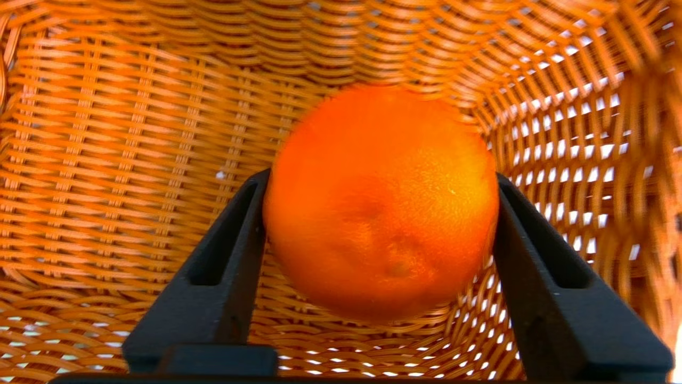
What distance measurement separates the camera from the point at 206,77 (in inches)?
6.67

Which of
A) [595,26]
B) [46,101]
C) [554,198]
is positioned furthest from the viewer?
[46,101]

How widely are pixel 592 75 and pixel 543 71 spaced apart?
0.065 ft

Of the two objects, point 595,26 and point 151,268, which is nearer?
point 595,26

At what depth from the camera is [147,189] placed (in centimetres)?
16.6

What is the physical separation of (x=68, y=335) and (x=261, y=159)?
0.111 m

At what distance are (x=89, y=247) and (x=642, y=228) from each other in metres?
0.221

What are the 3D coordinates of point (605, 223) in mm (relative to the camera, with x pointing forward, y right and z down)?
(118, 90, 10)

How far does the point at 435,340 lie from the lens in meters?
0.179

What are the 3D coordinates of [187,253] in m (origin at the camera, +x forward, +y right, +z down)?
(0.168, -0.076, 0.029)

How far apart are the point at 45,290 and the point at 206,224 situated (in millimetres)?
78

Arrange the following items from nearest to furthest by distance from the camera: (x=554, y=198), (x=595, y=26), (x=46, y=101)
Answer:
(x=595, y=26) < (x=554, y=198) < (x=46, y=101)

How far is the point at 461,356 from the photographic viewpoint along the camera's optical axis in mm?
163

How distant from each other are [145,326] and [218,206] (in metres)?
0.106

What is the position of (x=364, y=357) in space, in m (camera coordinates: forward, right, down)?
(0.164, 0.010, 0.078)

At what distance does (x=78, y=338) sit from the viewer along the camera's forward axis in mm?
143

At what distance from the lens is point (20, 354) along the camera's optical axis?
0.436 feet

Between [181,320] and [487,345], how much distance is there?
13.5 centimetres

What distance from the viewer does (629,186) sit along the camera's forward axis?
0.112 meters

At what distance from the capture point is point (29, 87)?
0.521ft

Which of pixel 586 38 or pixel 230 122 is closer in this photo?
pixel 586 38

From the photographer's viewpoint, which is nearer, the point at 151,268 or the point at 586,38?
the point at 586,38

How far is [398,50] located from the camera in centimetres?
14.6
